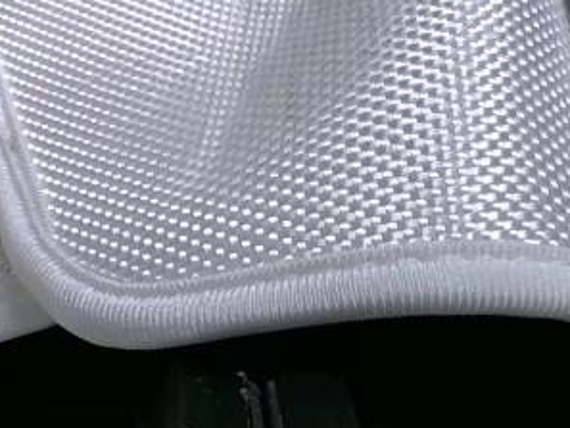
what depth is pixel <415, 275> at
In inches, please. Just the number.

3.0

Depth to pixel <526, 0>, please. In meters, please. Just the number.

0.105

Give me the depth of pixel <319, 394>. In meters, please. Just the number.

0.071

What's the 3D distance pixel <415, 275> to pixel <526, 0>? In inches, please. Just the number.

1.8

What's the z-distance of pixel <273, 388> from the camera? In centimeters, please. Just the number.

7.2

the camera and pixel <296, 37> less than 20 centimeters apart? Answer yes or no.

Yes

